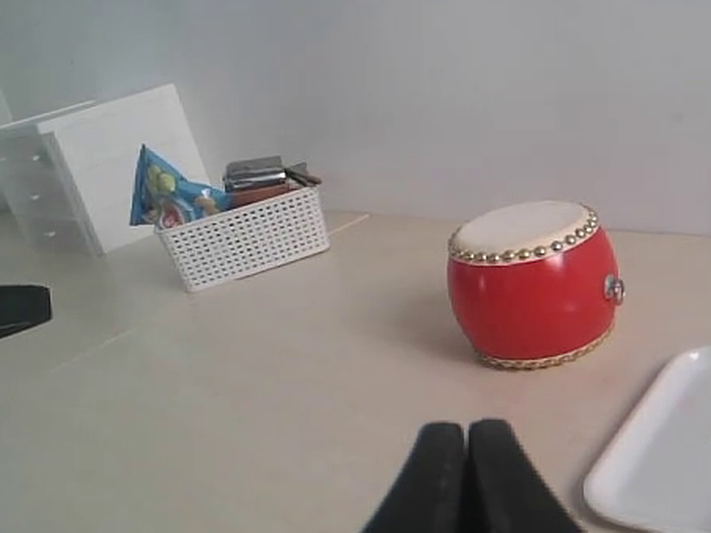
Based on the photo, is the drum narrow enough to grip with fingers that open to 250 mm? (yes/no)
Yes.
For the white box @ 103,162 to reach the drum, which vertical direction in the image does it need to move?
Down.
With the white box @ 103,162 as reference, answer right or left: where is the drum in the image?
Right.
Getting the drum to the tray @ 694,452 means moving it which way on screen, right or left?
Right.
